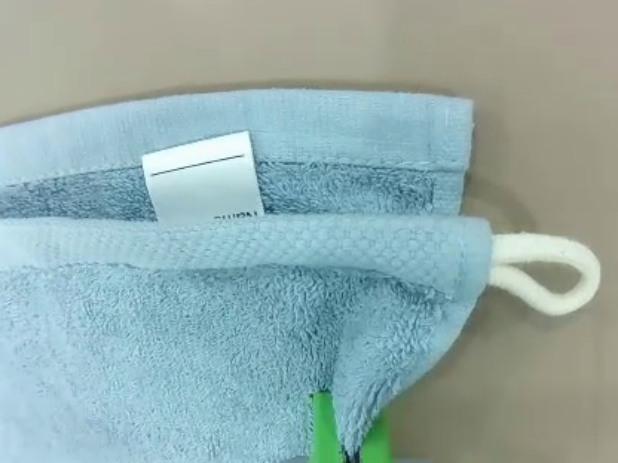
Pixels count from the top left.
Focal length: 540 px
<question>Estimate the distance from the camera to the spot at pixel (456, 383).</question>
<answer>14.9 centimetres.</answer>
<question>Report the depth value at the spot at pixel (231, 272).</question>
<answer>13.2 centimetres.</answer>
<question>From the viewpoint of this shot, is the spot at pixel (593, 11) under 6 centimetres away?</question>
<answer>Nope.</answer>
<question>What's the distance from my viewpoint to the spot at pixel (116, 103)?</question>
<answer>14.0 centimetres.</answer>
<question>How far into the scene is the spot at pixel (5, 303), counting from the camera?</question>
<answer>14.7 centimetres.</answer>
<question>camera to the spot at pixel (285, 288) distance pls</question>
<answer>13.0 centimetres.</answer>
